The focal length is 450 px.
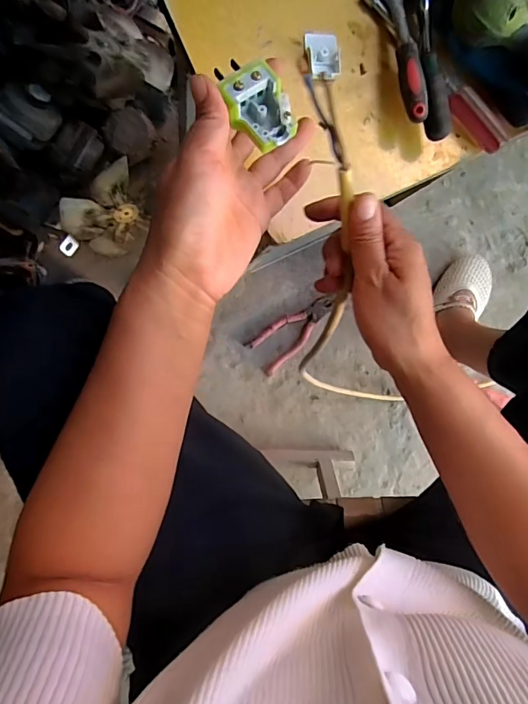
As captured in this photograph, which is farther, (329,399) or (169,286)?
(329,399)

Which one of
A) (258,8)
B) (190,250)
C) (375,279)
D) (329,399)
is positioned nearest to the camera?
(190,250)

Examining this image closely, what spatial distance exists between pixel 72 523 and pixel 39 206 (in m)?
0.561

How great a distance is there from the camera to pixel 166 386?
0.278 metres

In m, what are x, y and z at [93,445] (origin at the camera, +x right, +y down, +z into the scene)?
(-0.101, 0.055, 0.268)

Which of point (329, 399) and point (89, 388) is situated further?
point (329, 399)

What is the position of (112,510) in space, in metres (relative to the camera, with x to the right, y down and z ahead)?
(-0.090, 0.094, 0.270)

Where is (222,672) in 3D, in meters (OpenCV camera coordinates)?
(-0.019, 0.149, 0.212)

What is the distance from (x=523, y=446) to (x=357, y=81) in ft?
1.077

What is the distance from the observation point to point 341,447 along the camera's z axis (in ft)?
2.802

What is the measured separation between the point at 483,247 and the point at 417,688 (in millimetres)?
860

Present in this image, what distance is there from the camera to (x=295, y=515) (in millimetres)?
428

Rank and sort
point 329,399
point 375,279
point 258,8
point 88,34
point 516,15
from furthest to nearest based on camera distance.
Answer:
1. point 329,399
2. point 88,34
3. point 258,8
4. point 516,15
5. point 375,279

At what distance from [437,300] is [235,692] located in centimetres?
74.5

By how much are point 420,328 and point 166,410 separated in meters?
0.170

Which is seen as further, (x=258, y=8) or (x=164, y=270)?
(x=258, y=8)

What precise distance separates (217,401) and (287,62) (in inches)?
21.33

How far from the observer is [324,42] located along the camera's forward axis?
1.263 feet

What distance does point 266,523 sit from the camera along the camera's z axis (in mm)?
409

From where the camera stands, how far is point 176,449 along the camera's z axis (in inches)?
12.07

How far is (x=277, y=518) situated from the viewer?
416mm

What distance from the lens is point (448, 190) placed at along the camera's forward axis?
88.4cm

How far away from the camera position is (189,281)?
26.2 cm
